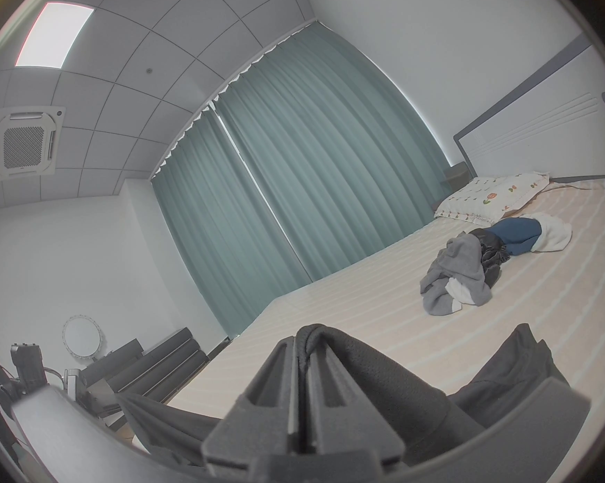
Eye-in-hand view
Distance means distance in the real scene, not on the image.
Measured point to point, the spot at (x=154, y=176) and the spot at (x=160, y=318) are 7 feet apart.
The spot at (x=282, y=103) lies at a distance from the spot at (x=164, y=312) of about 10 feet.
Between the spot at (x=282, y=103) and the spot at (x=160, y=318), the one that comes first in depth is the spot at (x=282, y=103).
The depth of the spot at (x=154, y=176) is 8 feet.
The spot at (x=162, y=160) lies at roughly 7 feet from the camera.
From the lens, the spot at (x=164, y=312) is about 7 feet away.
Going straight from the spot at (x=183, y=150) to the spot at (x=244, y=293) covers 7 feet.
The camera sees the spot at (x=244, y=293) at a depth of 7 feet.
